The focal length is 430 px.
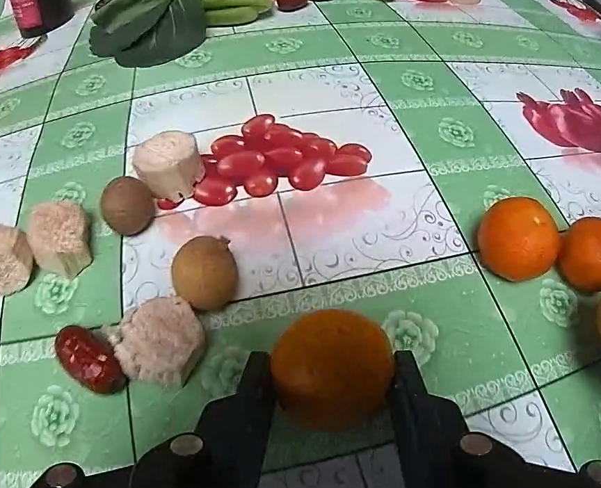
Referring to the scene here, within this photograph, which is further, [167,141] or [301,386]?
[167,141]

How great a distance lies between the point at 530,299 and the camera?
0.490ft

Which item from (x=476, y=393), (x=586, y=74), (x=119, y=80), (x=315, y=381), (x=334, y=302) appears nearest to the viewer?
(x=315, y=381)

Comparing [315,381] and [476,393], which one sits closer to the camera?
[315,381]

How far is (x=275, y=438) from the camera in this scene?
0.122m

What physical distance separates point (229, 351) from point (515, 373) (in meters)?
0.099

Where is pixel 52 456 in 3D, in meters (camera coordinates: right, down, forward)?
(-0.085, 0.070, 0.114)

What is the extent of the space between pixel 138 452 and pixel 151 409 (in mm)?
15

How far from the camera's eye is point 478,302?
0.149 m

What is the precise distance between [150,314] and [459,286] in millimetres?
111

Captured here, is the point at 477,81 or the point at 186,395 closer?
the point at 186,395

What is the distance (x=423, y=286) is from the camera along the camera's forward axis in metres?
0.154

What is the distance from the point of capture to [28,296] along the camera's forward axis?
5.95 inches

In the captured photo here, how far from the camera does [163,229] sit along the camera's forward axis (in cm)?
17.0

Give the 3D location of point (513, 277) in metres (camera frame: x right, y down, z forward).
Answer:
(0.080, 0.013, 0.148)

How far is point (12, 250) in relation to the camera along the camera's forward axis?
0.464 ft

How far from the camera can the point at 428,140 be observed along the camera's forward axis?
0.661ft

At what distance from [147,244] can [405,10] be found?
0.276 m

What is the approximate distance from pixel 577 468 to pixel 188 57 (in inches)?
11.59

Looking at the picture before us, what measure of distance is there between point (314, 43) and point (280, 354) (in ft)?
0.726

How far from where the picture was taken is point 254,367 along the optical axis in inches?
4.27

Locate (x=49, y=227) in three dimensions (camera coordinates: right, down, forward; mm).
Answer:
(-100, -7, 149)

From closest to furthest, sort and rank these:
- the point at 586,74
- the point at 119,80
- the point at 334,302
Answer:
the point at 334,302
the point at 119,80
the point at 586,74
